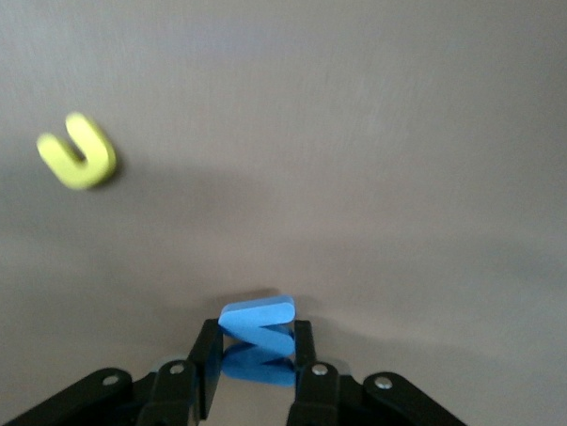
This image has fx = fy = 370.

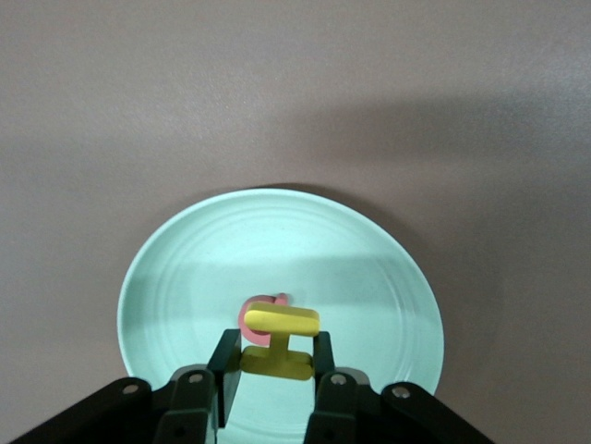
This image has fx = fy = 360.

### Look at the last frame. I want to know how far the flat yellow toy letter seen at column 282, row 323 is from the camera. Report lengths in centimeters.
14.4

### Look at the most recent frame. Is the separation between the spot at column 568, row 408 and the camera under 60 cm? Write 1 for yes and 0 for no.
1

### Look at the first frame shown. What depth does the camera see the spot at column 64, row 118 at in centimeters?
14.9

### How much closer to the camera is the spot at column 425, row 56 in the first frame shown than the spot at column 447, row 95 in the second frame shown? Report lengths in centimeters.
3.9

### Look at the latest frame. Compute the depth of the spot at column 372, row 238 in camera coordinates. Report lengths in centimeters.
20.0

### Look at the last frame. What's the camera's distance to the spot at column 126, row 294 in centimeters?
21.9

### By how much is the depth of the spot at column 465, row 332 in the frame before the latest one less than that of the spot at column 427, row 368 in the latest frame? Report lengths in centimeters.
3.7

